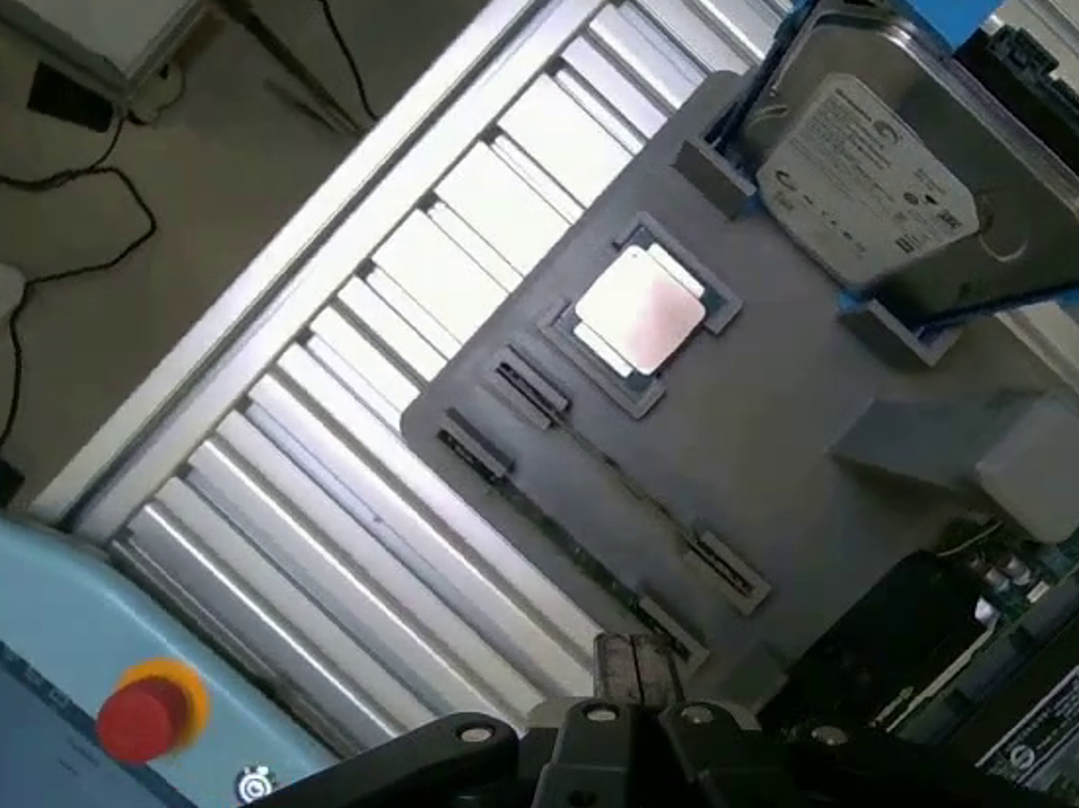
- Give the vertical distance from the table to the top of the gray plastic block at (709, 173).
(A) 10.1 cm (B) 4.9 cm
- (B)
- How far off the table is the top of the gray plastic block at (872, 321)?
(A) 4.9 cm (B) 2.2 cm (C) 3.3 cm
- (A)
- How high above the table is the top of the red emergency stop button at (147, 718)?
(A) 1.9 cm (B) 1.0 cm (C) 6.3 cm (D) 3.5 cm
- (C)
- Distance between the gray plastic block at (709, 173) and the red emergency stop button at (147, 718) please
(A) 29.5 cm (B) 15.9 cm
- (A)
